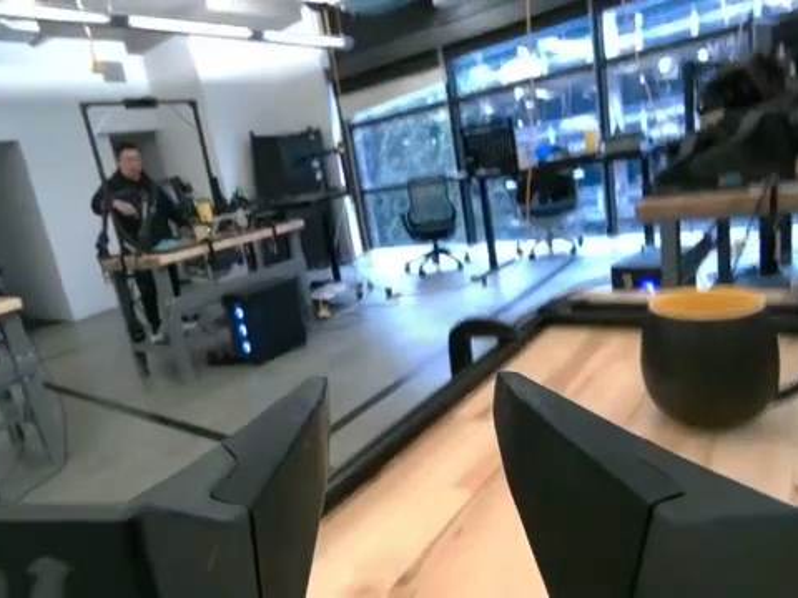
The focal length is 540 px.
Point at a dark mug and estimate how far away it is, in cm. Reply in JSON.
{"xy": [710, 334], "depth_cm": 42.8}
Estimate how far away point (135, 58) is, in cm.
484.3
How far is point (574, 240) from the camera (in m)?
4.25
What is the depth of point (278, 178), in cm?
387.6
